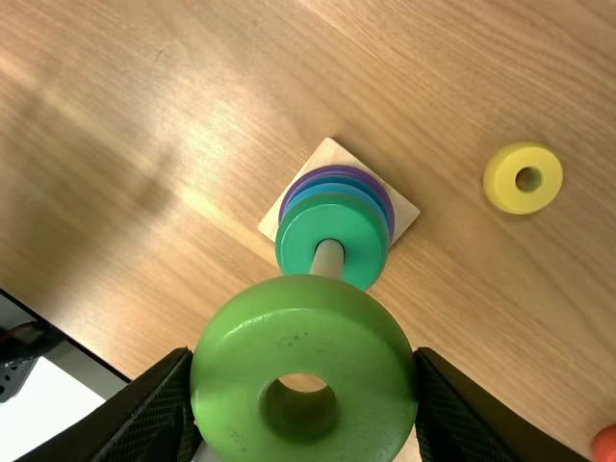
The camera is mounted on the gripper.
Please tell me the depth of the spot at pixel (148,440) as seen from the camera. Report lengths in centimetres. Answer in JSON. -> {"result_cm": 6.9}
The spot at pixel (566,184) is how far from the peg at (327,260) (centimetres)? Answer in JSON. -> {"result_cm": 20.4}
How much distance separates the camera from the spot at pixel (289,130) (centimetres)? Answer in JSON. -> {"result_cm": 27.4}
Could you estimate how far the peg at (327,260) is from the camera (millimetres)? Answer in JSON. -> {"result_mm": 166}
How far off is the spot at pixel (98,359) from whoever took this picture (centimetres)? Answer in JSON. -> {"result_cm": 38.5}
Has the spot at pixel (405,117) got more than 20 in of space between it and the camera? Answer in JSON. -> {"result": false}
